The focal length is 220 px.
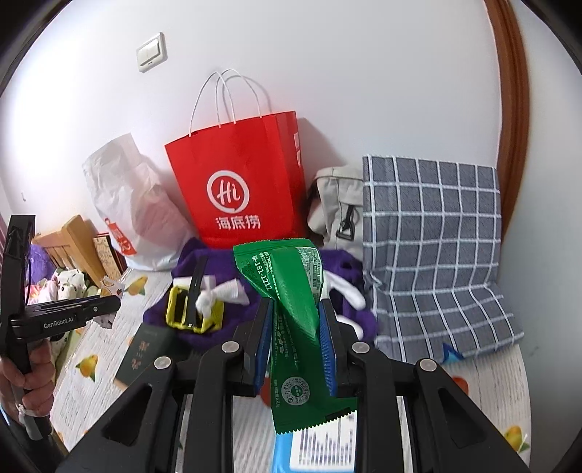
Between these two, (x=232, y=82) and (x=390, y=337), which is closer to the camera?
(x=390, y=337)

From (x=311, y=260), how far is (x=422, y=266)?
0.26 metres

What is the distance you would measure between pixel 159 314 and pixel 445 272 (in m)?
0.49

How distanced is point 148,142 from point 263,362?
0.61 meters

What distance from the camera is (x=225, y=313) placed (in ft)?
1.15

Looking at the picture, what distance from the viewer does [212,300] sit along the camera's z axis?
31.9 cm

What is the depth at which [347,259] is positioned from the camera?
35.6 cm

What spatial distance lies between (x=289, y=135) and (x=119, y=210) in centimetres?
36.0

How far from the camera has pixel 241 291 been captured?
0.35 m

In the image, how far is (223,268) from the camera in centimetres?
44.1

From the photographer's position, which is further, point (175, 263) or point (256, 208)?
point (175, 263)

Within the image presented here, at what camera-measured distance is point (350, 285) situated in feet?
1.02

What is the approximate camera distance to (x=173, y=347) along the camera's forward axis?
263mm

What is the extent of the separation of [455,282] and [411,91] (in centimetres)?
36.3

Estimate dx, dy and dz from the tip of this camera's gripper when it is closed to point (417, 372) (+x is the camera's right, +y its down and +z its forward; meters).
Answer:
(0.041, 0.006, -0.069)

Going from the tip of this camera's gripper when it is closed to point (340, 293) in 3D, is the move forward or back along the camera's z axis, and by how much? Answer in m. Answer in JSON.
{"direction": "forward", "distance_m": 0.185}

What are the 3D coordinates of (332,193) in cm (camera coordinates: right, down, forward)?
(6.2, -9.2, 37.1)

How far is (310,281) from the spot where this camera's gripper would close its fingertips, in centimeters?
1.9

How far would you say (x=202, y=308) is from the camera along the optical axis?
1.003 feet

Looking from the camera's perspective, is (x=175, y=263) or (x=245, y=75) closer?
(x=245, y=75)

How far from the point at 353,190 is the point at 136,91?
1.930 feet

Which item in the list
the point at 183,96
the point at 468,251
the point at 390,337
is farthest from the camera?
the point at 183,96

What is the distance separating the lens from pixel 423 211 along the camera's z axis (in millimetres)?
287

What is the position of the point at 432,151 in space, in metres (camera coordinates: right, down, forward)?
(0.288, -0.202, 0.378)

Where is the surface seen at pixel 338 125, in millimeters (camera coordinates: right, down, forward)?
(83, -238, 388)

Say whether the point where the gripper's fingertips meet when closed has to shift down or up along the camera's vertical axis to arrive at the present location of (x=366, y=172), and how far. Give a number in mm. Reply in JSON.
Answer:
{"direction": "up", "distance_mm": 143}

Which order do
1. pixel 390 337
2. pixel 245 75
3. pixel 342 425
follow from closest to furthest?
pixel 342 425 → pixel 390 337 → pixel 245 75
